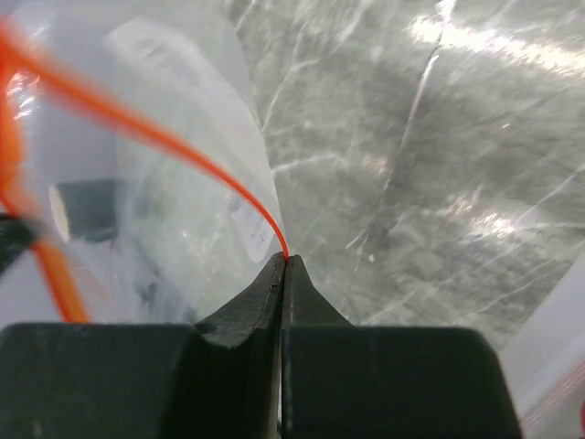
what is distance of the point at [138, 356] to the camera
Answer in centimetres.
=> Along the camera's viewing axis, the point at [138, 356] is 3.2 cm out.
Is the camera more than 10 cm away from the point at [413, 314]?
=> yes
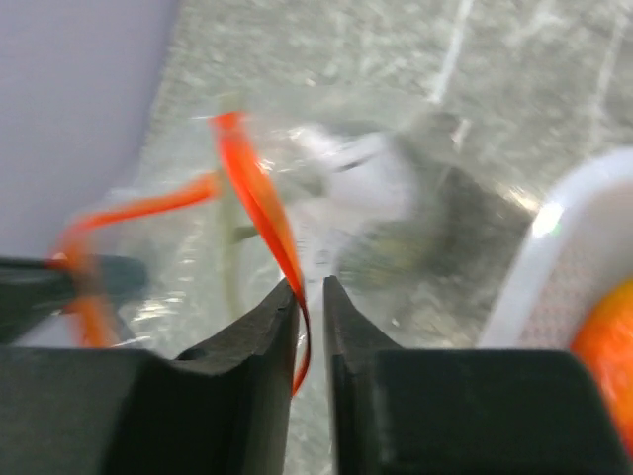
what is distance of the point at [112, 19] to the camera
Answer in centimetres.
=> Along the camera's viewing axis, the point at [112, 19] is 56.9 cm out.
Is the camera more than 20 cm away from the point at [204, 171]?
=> yes
